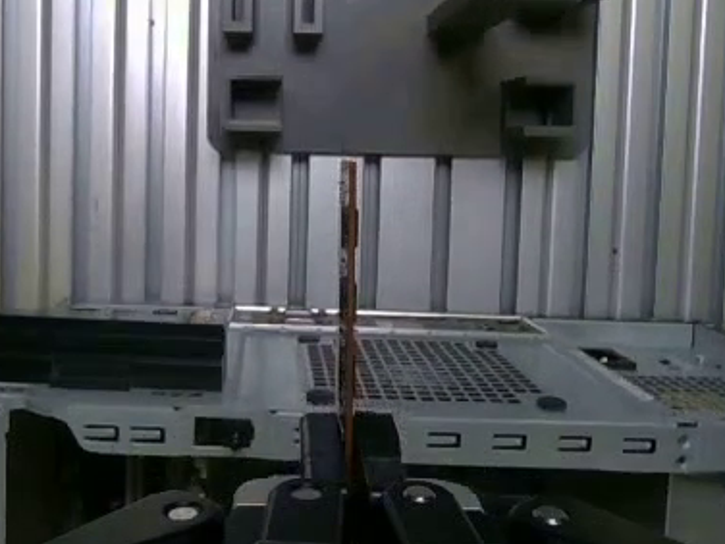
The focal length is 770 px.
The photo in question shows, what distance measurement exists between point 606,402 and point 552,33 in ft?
0.700

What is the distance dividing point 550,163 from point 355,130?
0.359 feet

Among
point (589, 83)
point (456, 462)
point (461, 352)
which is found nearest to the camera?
point (456, 462)

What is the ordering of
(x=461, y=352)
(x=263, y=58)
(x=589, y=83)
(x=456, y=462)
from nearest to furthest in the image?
1. (x=456, y=462)
2. (x=461, y=352)
3. (x=263, y=58)
4. (x=589, y=83)

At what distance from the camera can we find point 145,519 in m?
0.110

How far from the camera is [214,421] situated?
25.1 centimetres

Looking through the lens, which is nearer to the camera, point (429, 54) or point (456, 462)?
point (456, 462)

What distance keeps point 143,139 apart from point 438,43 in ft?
0.546

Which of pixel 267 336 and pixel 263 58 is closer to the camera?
pixel 267 336

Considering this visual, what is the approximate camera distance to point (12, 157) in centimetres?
39.2

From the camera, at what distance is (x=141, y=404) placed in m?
0.249

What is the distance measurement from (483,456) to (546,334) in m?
0.140

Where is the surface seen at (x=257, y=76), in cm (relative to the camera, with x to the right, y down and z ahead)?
(-5.1, -9.5, 36.0)

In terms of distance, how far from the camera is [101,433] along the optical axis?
0.245 m

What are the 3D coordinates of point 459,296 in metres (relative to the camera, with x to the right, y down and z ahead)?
(0.053, 0.013, 0.432)

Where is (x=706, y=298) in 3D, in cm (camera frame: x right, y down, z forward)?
(19.2, 1.4, 44.9)

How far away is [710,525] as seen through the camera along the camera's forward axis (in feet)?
0.969

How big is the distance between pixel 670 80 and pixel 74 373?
0.348m

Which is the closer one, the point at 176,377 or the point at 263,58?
the point at 176,377

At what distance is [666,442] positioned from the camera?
0.891 feet

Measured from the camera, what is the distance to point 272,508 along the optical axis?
0.396 feet

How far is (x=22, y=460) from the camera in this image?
27.2cm

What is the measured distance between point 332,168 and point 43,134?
0.519 feet
